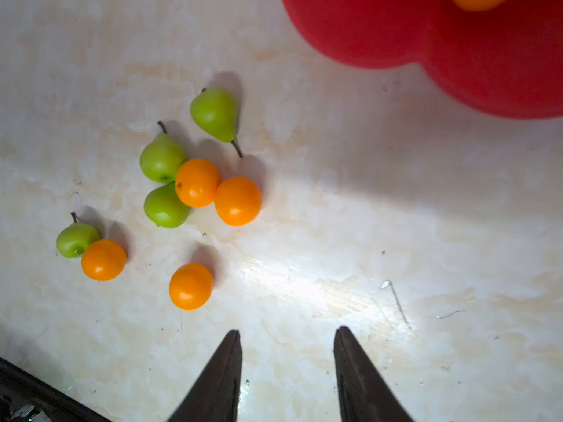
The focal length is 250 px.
Is pixel 350,189 at less than 24 centimetres from the camera?
Answer: Yes
Is the lone orange seen at 191,286 at a shallower depth than the pear seen at 77,239?
Answer: Yes
Depth reading at pixel 116,254? A rough figure will do. Write numbers in words.
Answer: Twenty-two centimetres
